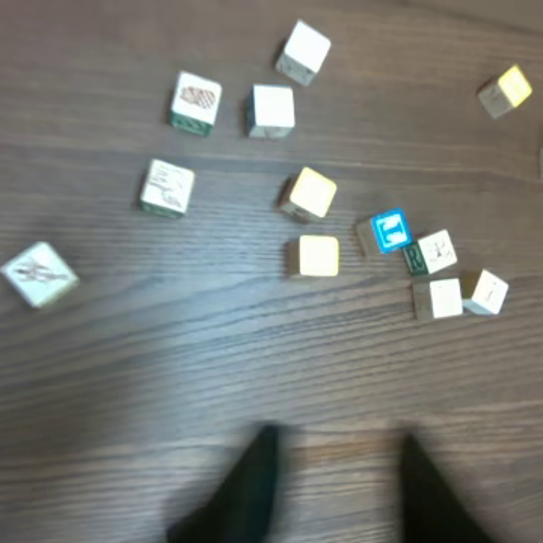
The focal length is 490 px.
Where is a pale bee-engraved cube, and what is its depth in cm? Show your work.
Position in the image: (483, 287)
Edges: (484, 270), (484, 314)
Span in pixels = 314 - 270 = 44 px
Real span ≈ 3.8 cm
Distance = focal length * real span / span in pixels = 490 * 3.8 / 44 = 42.3 cm
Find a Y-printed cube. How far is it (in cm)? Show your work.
Position in the image: (38, 272)
Edges: (21, 254), (58, 296)
Span in pixels = sqrt((58 - 21)^2 + (296 - 254)^2) = 56 px
Real span ≈ 3.3 cm
Distance = focal length * real span / span in pixels = 490 * 3.3 / 56 = 28.9 cm
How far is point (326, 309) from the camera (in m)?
0.401
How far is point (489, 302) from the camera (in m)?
0.424
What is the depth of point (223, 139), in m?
0.381
